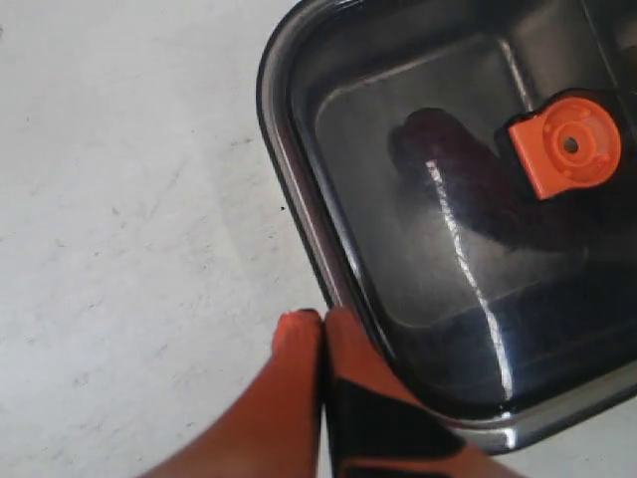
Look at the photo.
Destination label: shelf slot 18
**Let me know the depth of the surface at [191, 330]. In centimetres, please. Round it. Just the number.**
22

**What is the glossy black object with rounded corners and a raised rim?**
It looks like a black tray or container.

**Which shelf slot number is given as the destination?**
The destination is shelf slot 18.

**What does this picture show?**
A gripper reaches toward a glossy black rounded-corner container on a pale surface, with a dark purple elongated shape and a bright orange piece visible within its outline.

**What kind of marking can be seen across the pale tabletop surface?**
The pale surface has small dark specks and scuffs scattered over it.

